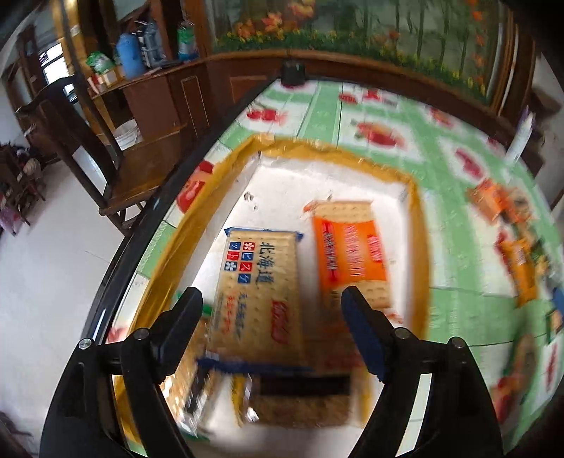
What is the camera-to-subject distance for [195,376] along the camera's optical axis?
11.6cm

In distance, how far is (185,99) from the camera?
1082mm

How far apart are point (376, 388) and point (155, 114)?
158.9 centimetres

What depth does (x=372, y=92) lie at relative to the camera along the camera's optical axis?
413mm

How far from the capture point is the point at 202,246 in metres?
0.181

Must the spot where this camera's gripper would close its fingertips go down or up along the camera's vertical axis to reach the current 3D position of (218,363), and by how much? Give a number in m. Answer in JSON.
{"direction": "down", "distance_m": 0.041}

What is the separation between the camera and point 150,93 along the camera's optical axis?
99.2 centimetres

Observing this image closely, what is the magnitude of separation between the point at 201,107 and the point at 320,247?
1367mm

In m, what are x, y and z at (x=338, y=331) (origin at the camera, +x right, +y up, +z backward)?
(0.046, -0.068, -0.131)

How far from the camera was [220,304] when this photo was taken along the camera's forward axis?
0.422 ft

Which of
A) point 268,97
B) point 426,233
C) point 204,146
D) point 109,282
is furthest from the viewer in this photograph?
point 268,97

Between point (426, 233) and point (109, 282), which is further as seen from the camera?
point (109, 282)

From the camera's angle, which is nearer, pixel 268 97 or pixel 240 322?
pixel 240 322

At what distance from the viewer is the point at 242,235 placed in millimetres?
174

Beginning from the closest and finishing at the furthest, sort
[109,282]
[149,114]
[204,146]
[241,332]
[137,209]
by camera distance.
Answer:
1. [241,332]
2. [109,282]
3. [204,146]
4. [137,209]
5. [149,114]

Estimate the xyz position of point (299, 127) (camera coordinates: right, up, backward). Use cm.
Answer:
(4.3, 16.1, -31.0)

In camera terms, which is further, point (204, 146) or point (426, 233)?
point (204, 146)

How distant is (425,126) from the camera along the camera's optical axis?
1.078 ft

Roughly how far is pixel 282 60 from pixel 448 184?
1.078m

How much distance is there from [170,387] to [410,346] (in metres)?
0.147

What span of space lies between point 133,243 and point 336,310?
0.197 m

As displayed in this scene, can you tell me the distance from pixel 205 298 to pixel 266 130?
0.257m

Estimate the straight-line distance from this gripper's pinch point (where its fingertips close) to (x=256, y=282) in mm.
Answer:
15

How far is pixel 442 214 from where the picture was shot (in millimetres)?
204

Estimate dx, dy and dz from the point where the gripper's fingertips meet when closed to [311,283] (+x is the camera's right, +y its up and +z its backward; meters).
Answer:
(0.032, -0.005, -0.032)

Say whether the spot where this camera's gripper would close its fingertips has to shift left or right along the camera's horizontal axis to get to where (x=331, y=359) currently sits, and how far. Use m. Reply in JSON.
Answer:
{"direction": "right", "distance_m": 0.040}

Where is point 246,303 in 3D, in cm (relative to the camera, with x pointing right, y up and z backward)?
(-1.5, -4.5, -13.0)
